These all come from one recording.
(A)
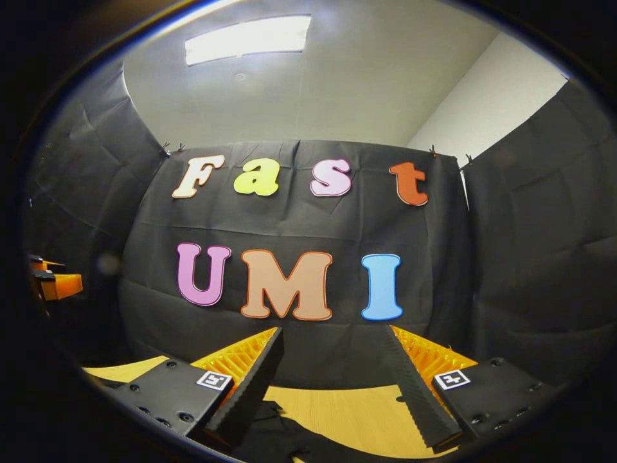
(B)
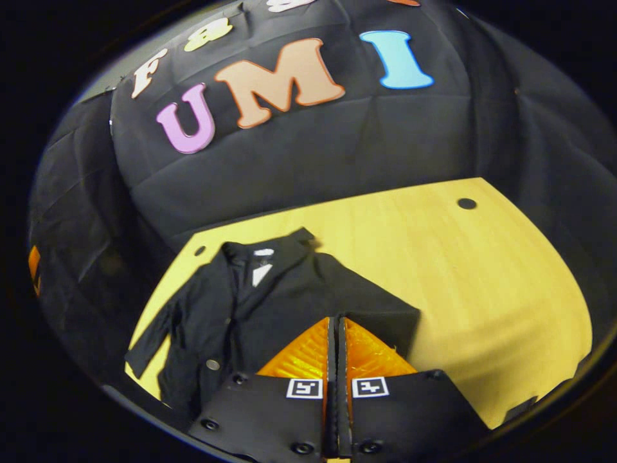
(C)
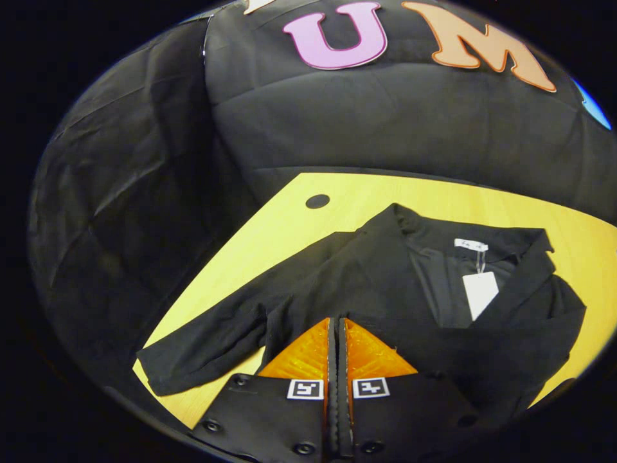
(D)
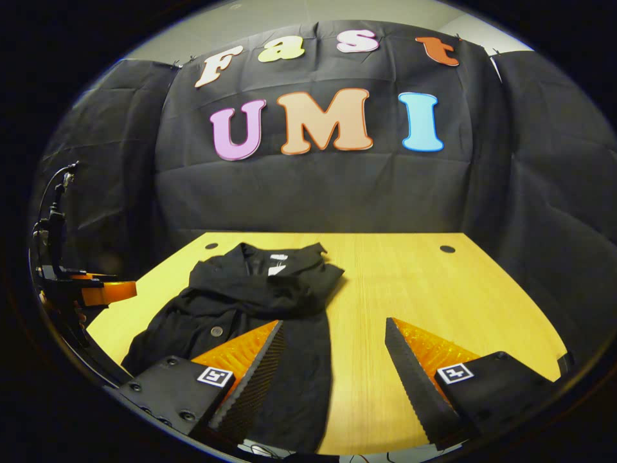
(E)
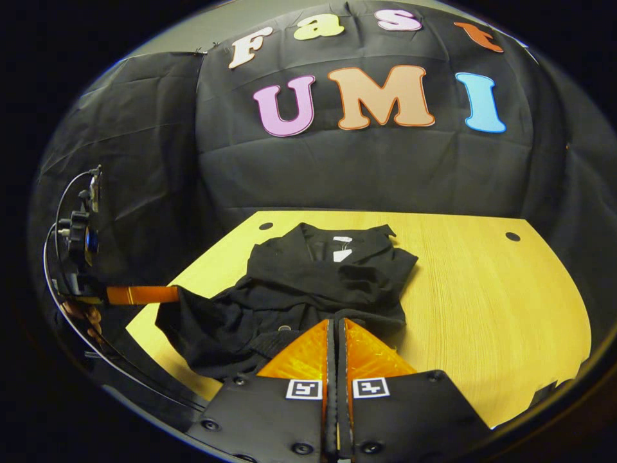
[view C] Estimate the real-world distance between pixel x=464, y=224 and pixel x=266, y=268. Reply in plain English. About 30.5 centimetres apart.
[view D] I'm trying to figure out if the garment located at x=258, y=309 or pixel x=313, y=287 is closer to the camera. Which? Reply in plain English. The garment located at x=258, y=309, it seems.
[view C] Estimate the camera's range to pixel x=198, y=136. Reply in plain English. 67.2 centimetres.
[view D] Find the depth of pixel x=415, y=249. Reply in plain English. 59.8 centimetres from the camera.
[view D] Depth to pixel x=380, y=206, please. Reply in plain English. About 79.5 centimetres.
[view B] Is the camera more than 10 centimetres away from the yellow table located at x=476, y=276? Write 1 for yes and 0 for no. 1
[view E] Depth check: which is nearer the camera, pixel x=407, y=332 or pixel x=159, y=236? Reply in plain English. That's pixel x=407, y=332.
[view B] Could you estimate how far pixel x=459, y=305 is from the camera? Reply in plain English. Around 18.1 centimetres.
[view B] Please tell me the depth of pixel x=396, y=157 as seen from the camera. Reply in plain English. Roughly 51.1 centimetres from the viewpoint.
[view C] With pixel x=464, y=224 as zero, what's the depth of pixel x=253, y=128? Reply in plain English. Around 42.8 centimetres deeper.
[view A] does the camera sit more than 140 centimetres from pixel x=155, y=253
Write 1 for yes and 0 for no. 0
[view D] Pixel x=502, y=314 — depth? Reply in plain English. 26.1 centimetres.
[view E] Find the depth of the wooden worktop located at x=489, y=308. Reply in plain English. Around 25.0 centimetres.
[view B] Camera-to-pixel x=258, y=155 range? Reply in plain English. Looks like 57.2 centimetres.
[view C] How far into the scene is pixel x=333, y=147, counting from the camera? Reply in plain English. Somewhere near 59.7 centimetres.
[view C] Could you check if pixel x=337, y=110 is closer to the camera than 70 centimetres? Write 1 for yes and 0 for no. 1
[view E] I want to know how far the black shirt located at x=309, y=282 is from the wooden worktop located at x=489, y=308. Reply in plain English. Approximately 34.4 centimetres.
